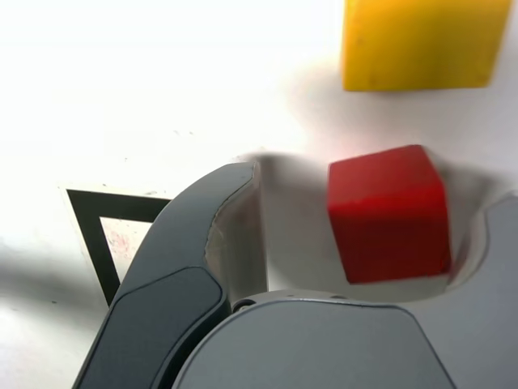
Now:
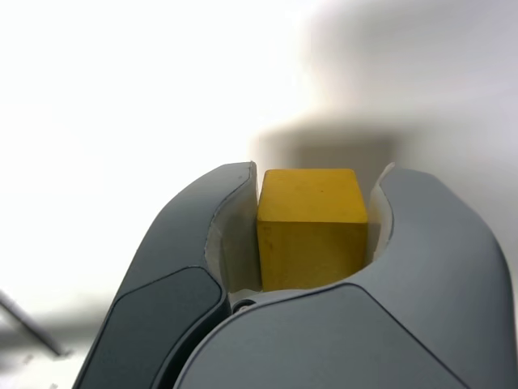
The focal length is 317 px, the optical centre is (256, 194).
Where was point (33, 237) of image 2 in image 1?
out of view
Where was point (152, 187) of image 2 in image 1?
[107, 74]
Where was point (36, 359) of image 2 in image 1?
out of view
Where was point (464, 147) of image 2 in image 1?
out of view
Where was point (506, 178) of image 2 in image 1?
out of view
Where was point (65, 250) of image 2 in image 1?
out of view
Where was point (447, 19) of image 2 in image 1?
out of view
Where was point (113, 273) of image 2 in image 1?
[22, 187]
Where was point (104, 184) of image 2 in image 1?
[37, 46]
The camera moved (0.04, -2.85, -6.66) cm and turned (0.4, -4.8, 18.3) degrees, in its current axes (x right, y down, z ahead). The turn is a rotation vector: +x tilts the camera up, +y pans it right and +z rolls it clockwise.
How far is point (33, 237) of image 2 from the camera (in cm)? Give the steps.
Match in image 1: out of view, so can't triangulate
Depth: about 26.7 cm
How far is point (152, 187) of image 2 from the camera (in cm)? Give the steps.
Match in image 1: (107, 74)
Lens distortion: small
Without the rotation = (107, 74) rotated by (-0.4, 4.8, -18.3) degrees = (110, 128)
Disparity in y = 128 - 187 = -59 px
Pixels from centre = 128 - 194 = -66 px
Depth = (focal length * move down - pixels from centre * move ahead) / disparity = (317 * (-2.85) - (-66) * (-6.66)) / (-59) = (-903.45 - 439.56) / (-59) = -1343.01 / (-59) = 22.8 cm
